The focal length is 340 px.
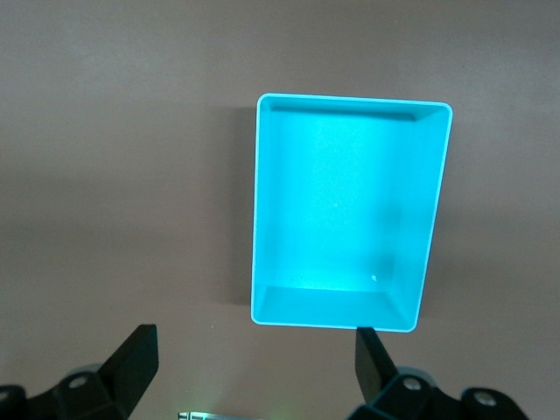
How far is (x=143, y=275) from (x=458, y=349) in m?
0.58

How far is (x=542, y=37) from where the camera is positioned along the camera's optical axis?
0.48 metres

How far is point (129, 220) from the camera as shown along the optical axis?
22.20 inches

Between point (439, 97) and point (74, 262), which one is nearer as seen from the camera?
point (439, 97)

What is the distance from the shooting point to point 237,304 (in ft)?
1.97

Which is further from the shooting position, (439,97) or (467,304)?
(467,304)

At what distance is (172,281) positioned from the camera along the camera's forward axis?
591 millimetres

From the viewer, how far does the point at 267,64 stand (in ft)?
1.64

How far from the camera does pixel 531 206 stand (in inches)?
21.33

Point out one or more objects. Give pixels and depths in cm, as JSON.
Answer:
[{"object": "turquoise bin", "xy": [341, 315], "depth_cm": 51.5}]

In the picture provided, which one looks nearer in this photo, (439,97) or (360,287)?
(439,97)

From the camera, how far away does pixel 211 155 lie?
1.753 feet

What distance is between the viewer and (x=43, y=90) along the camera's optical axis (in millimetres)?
515

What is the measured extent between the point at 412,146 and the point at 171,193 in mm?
386

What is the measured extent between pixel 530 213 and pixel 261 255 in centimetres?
44.1

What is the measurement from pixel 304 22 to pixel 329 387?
62.7 centimetres

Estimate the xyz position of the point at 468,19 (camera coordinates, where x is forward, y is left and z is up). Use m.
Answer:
(0.478, -0.266, 0.273)

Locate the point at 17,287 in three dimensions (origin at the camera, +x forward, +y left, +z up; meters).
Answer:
(0.600, 0.473, -0.136)
